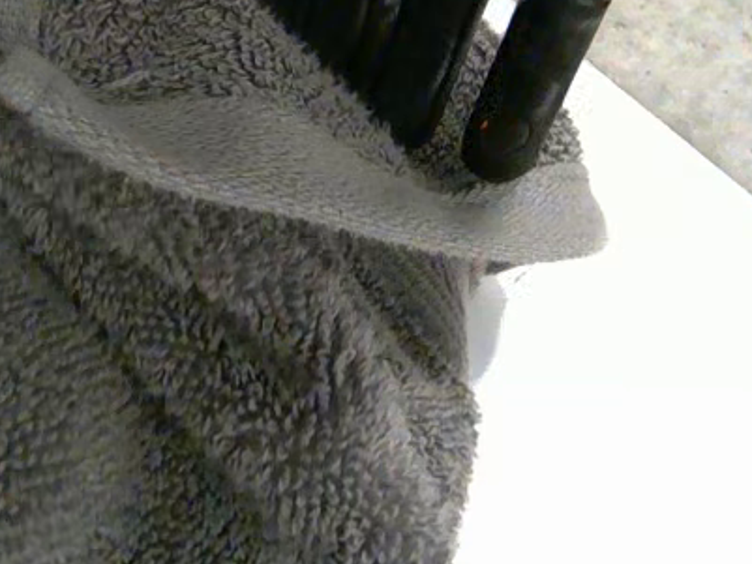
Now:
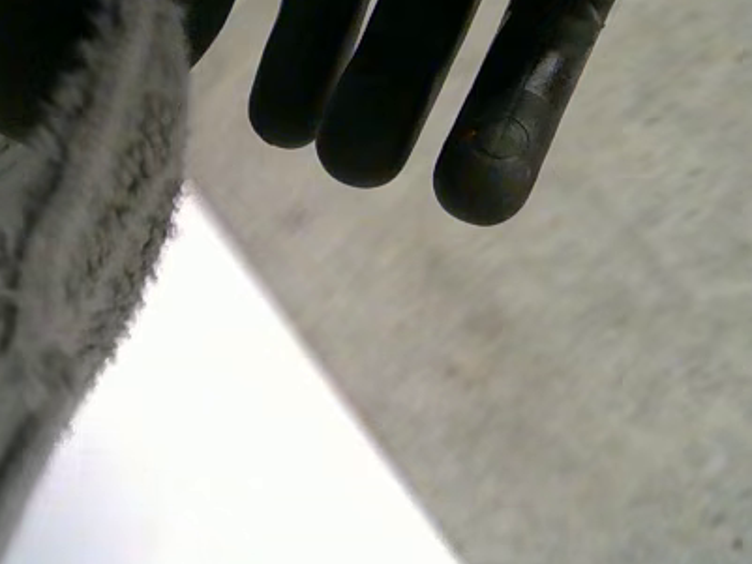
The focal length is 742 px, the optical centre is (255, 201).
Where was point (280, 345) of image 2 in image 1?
[656, 137]
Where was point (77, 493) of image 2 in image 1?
[555, 335]
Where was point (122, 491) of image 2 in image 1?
[608, 328]
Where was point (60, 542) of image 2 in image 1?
[573, 415]
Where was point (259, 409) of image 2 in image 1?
[686, 211]
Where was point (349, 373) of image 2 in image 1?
out of view
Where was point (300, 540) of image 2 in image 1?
out of view
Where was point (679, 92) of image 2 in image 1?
out of view
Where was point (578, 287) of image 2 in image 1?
out of view
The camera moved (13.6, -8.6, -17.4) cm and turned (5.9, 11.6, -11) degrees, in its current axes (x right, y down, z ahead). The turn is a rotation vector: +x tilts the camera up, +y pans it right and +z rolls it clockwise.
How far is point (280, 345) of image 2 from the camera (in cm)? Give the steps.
Same point in image 1: (656, 137)
Lens distortion: small
Corrected for the turn = (656, 137) rotated by (-5.9, -11.6, 11) degrees = (477, 273)
Shift in x = 477 − 280 = 197 px
Pixels from centre = 477 − 255 = 222 px
Depth = (focal length × move right − pixels from centre × move ahead) ÷ shift = (742 × 13.6 − 222 × (-17.4)) ÷ 197 = (10091.2 − (-3862.8)) ÷ 197 = 13954 ÷ 197 = 70.8 cm
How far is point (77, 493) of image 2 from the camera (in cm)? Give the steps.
Same point in image 1: (555, 335)
Lens distortion: small
Corrected for the turn = (555, 335) rotated by (-5.9, -11.6, 11) degrees = (361, 446)
Shift in x = 361 − 77 = 284 px
Pixels from centre = 361 − 255 = 106 px
Depth = (focal length × move right − pixels from centre × move ahead) ÷ shift = (742 × 13.6 − 106 × (-17.4)) ÷ 284 = (10091.2 − (-1844.4)) ÷ 284 = 11935.6 ÷ 284 = 42.0 cm
